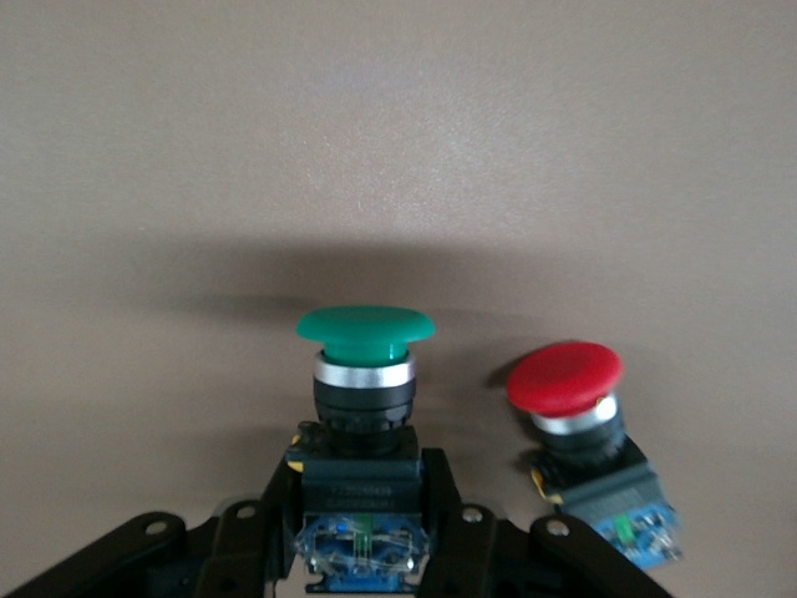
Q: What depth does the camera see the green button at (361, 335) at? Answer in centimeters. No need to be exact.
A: 13 centimeters.
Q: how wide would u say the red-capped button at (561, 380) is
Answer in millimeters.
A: 35 millimeters.
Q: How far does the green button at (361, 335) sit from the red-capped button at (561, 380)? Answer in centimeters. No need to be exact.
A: 7 centimeters.
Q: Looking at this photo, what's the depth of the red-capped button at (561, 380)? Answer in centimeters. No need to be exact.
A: 16 centimeters.
